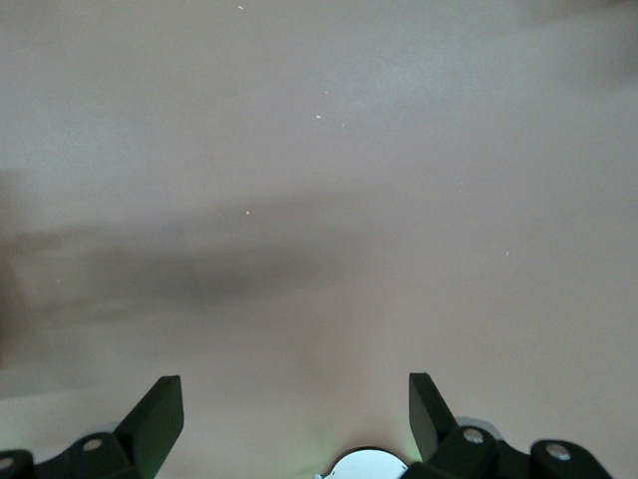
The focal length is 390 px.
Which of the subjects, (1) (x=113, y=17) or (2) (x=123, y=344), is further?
(2) (x=123, y=344)

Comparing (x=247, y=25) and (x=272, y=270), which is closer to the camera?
(x=247, y=25)

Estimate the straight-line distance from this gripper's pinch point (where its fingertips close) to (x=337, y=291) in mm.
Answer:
440

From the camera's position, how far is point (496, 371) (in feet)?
2.044

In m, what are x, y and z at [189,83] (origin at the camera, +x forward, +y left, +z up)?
(0.532, 0.182, 0.218)

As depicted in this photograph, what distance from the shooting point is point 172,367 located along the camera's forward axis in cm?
66.0

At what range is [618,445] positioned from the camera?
64.6 centimetres

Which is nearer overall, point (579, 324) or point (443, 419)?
point (443, 419)

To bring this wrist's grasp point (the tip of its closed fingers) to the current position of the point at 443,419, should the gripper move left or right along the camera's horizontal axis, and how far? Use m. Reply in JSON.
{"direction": "right", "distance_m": 0.047}

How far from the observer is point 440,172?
21.35 inches

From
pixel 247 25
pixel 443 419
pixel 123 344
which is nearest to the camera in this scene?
pixel 443 419

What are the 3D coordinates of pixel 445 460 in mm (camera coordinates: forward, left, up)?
(94, -30, -54)

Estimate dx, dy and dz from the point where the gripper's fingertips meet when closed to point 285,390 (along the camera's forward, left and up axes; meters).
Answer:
(0.495, 0.051, -0.196)

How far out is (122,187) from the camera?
0.578 meters

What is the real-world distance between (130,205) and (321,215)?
0.293 meters

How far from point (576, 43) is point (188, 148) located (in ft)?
1.753

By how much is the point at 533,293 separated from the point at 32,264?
79.6 cm

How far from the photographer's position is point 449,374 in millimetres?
630

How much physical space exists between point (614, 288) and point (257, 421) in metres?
0.615

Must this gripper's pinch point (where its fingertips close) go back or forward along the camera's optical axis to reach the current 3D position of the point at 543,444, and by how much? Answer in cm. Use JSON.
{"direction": "back", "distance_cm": 6.4}

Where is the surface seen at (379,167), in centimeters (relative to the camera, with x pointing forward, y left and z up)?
(54.6, -8.2, 10.4)

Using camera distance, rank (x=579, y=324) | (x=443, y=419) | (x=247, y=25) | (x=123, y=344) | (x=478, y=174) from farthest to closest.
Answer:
(x=123, y=344)
(x=579, y=324)
(x=478, y=174)
(x=247, y=25)
(x=443, y=419)

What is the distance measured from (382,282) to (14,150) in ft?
1.933

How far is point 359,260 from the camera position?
23.07 inches

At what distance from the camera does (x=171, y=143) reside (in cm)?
55.6

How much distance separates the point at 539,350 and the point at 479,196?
274mm

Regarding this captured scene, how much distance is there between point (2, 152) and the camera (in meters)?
0.575
